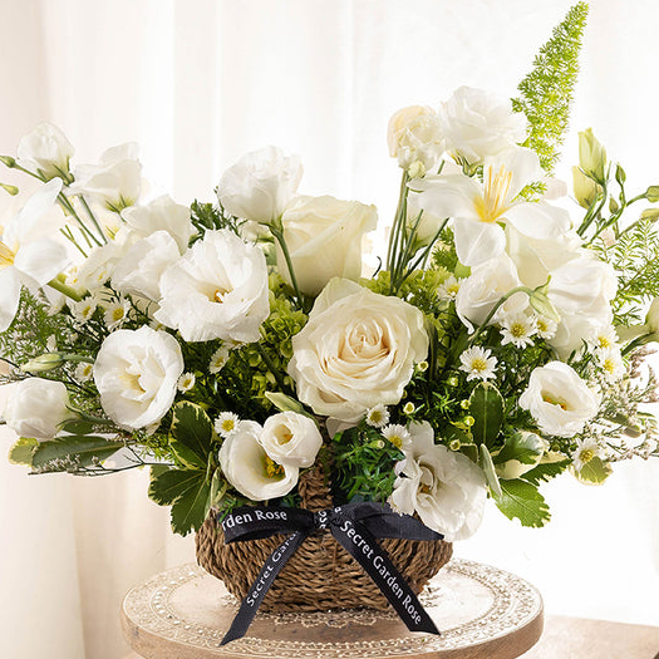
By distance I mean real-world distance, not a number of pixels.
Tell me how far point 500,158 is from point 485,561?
87cm

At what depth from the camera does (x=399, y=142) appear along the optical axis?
2.62ft

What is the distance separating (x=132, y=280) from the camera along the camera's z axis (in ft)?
2.39

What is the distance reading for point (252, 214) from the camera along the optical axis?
729mm

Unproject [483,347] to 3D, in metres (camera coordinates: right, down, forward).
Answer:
(0.12, 0.01, 0.76)

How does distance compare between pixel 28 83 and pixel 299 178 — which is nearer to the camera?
pixel 299 178

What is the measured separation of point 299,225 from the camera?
76cm

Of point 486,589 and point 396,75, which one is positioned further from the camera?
point 396,75

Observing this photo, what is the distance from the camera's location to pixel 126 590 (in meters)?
1.66

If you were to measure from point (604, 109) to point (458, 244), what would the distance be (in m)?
0.81

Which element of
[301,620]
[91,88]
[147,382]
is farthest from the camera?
[91,88]

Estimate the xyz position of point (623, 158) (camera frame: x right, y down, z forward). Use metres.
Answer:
(0.42, -0.24, 1.41)

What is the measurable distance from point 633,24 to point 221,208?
86 centimetres

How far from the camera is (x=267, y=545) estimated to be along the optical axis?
0.81m

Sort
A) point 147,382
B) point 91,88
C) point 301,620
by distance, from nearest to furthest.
1. point 147,382
2. point 301,620
3. point 91,88

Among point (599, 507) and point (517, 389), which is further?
point (599, 507)

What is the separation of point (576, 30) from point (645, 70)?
612 mm

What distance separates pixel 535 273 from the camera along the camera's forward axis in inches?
28.8

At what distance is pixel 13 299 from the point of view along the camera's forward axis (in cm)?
70

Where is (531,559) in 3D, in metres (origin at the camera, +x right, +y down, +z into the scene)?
(0.30, 0.34, 1.46)

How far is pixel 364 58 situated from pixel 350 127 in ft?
0.36

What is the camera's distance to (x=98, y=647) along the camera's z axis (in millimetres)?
1705

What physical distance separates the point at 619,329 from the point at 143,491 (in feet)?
3.39
